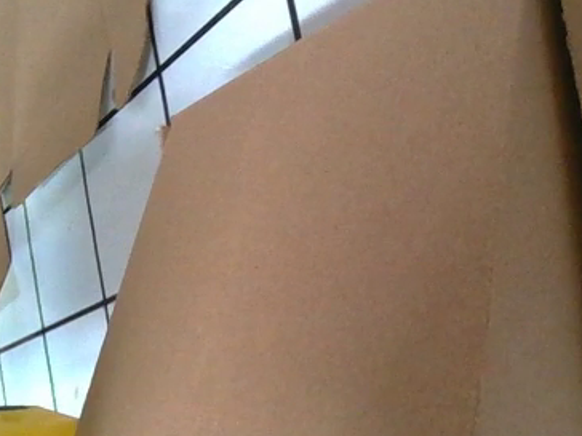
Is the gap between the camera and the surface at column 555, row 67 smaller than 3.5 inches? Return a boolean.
false

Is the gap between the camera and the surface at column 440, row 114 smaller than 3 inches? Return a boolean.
false

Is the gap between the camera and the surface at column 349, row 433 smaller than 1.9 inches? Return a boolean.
false

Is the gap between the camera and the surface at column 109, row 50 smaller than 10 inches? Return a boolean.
false

